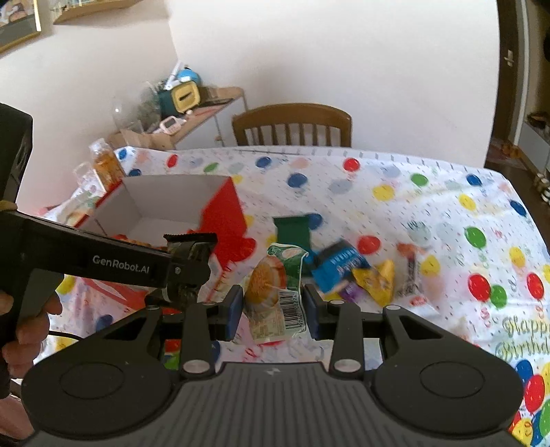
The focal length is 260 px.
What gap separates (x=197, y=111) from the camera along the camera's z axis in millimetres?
1025

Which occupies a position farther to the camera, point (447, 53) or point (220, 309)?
point (447, 53)

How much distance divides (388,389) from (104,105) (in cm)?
114.7

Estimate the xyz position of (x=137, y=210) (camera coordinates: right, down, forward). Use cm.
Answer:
(-29.5, -4.1, 51.1)

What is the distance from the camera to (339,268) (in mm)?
306

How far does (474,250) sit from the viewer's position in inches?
12.26

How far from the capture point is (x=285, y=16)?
83.6cm

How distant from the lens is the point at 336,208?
43.6 cm

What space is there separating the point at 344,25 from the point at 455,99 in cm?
57.7

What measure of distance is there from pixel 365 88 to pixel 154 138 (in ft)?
2.932

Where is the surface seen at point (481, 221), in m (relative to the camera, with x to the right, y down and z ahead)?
(0.371, -0.015, 0.346)

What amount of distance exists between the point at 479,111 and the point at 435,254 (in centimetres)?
103.1

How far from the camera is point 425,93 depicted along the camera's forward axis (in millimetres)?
871

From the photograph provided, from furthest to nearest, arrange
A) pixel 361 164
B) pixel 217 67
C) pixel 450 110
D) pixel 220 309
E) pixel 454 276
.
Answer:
pixel 217 67 > pixel 450 110 > pixel 361 164 > pixel 454 276 > pixel 220 309

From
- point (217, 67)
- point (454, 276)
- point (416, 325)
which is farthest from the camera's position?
point (217, 67)

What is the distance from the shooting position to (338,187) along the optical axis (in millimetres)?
479

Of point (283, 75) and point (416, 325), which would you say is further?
point (283, 75)

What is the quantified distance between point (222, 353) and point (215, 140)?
35.83 inches

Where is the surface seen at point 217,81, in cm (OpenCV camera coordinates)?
(-28.4, -76.5, 115.7)

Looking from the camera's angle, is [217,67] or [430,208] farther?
[217,67]

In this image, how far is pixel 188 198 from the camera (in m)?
0.430

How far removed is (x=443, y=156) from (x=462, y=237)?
0.952m

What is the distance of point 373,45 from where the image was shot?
2.681 ft
